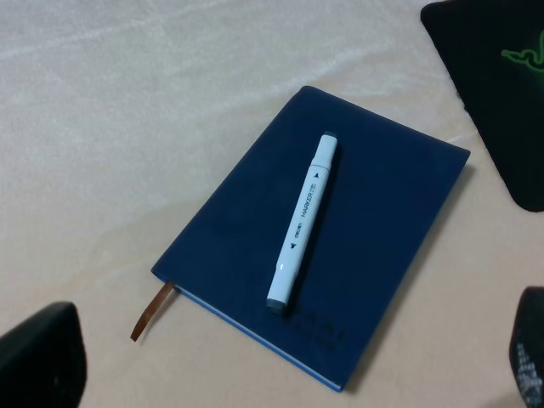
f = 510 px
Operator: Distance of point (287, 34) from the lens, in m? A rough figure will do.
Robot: approximately 0.49 m
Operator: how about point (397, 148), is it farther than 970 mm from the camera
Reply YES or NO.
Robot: NO
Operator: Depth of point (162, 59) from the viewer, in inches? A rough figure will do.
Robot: approximately 19 in
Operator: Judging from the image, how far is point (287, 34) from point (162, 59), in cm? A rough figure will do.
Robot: approximately 12 cm
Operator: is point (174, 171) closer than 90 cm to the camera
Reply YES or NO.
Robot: YES
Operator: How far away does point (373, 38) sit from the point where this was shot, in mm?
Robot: approximately 489 mm
